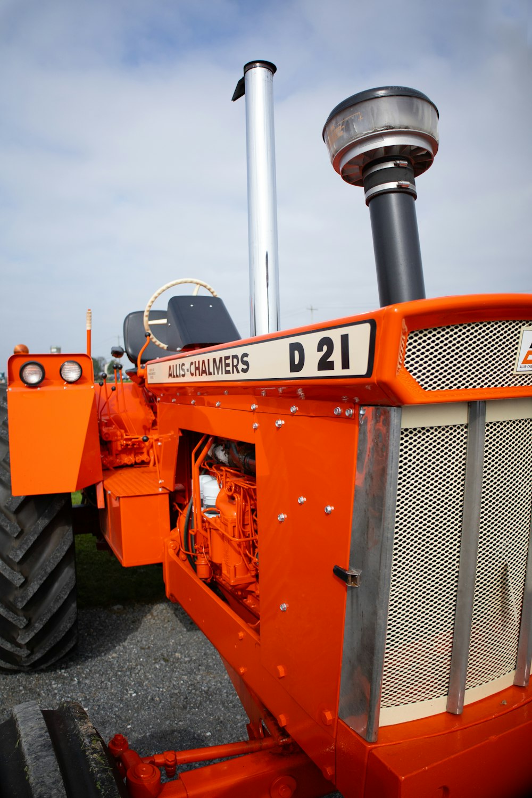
How long is the orange sheet metal panel at (305,551) physically? (Unit: meters) Digits only.
0.72
Tell me the width of the air cleaner cap at (381,130) in the real world. (Unit: meters) Digits only.
0.27
Set the gripper width for the vertical chrome grille bar at (370,570): how wide is it? (Unit: meters) Digits only.
0.08
